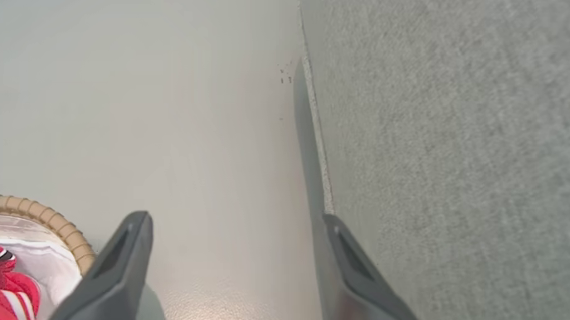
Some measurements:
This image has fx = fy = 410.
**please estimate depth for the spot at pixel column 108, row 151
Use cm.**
41.1 centimeters from the camera.

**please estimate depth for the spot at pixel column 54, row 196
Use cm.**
38.2 centimeters from the camera.

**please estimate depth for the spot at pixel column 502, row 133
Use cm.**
12.5 centimeters from the camera.

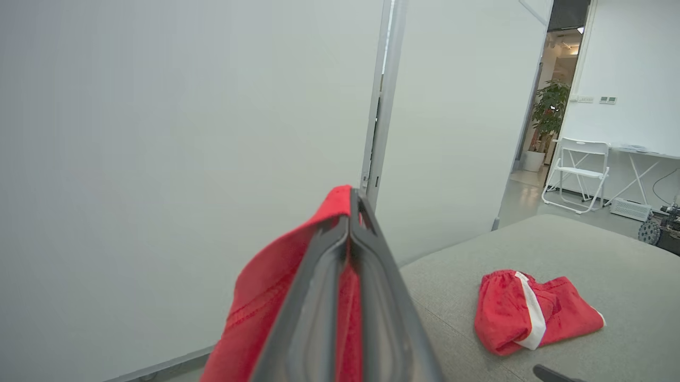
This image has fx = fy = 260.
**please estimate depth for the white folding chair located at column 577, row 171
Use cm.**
282.8 centimeters from the camera.

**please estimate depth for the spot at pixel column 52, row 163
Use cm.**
41.8 centimeters from the camera.

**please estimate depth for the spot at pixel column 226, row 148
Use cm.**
58.6 centimeters from the camera.

